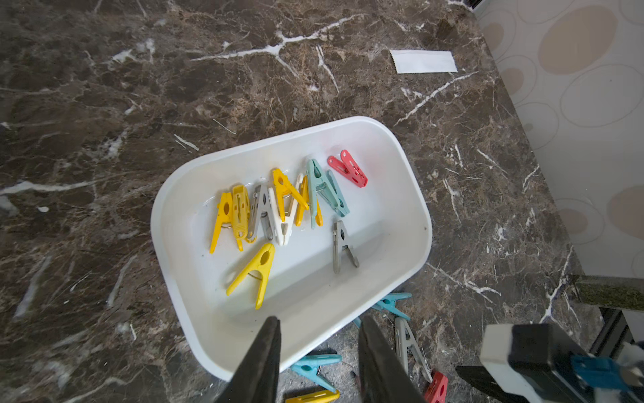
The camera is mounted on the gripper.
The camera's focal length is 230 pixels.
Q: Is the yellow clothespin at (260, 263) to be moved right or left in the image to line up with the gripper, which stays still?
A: right
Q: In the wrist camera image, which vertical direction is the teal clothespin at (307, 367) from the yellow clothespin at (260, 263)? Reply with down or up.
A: down
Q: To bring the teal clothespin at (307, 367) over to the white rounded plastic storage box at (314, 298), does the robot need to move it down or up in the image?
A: up
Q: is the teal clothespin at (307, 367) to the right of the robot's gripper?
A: no
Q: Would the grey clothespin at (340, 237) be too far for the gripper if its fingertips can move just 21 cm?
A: no
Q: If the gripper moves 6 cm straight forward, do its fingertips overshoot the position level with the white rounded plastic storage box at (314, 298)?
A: no
